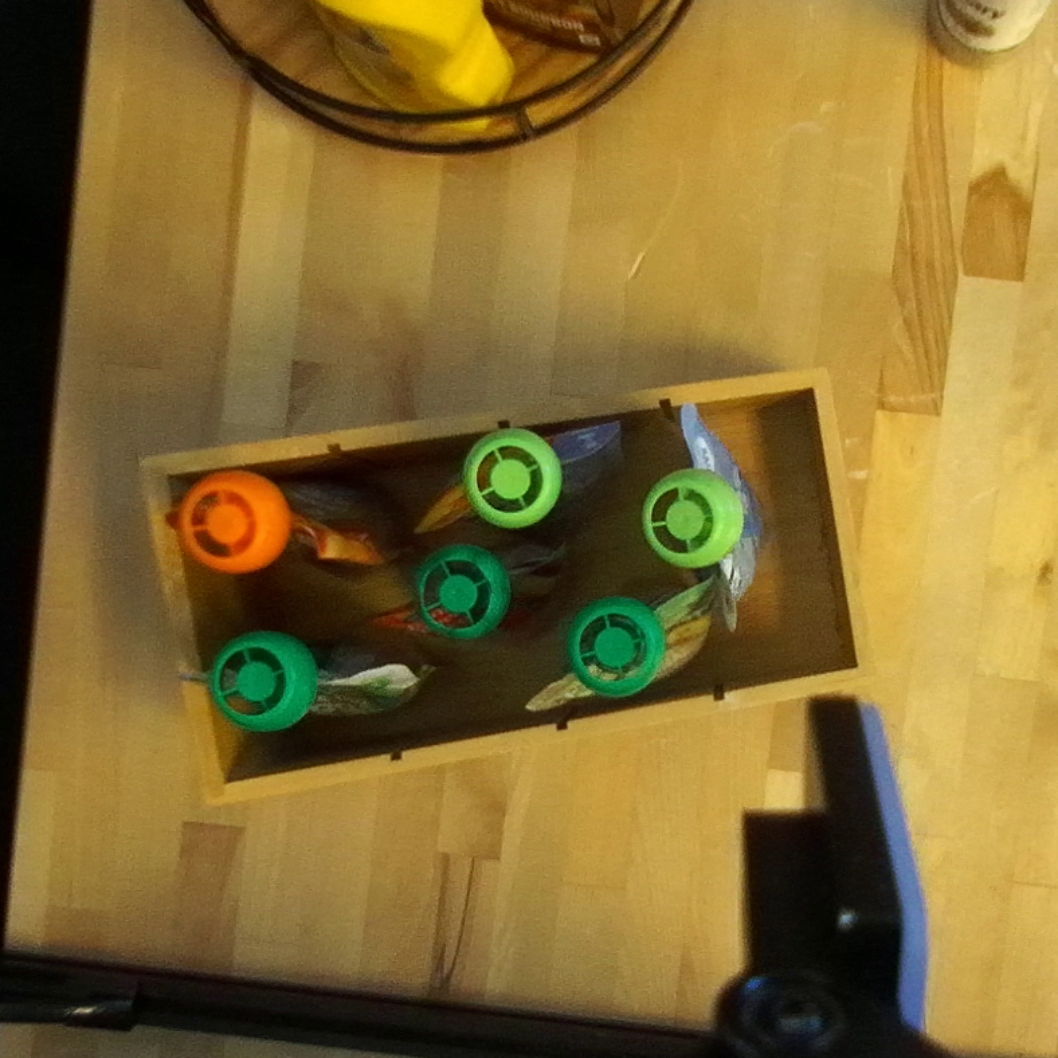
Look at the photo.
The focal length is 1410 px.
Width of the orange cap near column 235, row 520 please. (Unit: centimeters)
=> 3.5 cm
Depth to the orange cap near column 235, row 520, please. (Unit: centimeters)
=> 44.6 cm
